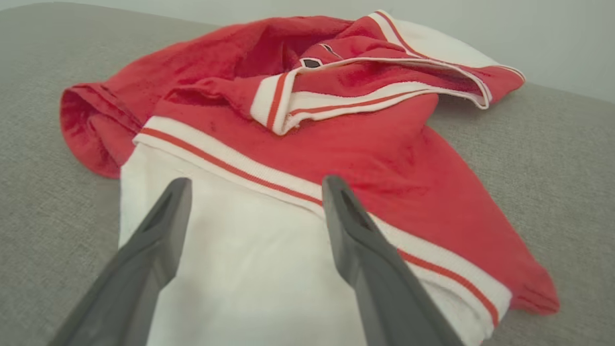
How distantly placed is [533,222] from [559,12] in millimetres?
350

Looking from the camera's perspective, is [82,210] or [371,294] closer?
[371,294]

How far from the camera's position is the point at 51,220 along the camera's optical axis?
152 mm

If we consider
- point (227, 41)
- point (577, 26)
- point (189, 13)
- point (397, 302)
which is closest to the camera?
point (397, 302)

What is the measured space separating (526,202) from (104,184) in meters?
0.22

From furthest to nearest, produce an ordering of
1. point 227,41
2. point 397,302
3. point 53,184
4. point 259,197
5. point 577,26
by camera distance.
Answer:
point 577,26 > point 227,41 > point 53,184 > point 259,197 > point 397,302

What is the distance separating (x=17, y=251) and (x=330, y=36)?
0.24 m

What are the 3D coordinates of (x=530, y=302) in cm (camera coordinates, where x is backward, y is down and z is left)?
(-13.1, 4.9, -8.4)

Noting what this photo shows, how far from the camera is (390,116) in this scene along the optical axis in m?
0.19

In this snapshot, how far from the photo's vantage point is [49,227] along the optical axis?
14.9cm

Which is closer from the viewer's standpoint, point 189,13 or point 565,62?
point 565,62

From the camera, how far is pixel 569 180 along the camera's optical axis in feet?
0.62

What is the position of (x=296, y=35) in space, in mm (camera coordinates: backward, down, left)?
(-236, -99, 8)

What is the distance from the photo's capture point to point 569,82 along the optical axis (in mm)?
426

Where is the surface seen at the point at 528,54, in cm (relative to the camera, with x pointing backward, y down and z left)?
(-42.5, -14.4, -26.7)

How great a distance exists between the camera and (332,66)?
0.20m

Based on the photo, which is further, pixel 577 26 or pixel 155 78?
pixel 577 26

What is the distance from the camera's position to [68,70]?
0.848 ft

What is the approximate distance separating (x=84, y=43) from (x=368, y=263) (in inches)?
14.20

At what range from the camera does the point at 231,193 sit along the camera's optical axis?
145mm

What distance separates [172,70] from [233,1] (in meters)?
0.38

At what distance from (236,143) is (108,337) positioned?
0.367 ft

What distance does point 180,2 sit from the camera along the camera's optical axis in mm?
534
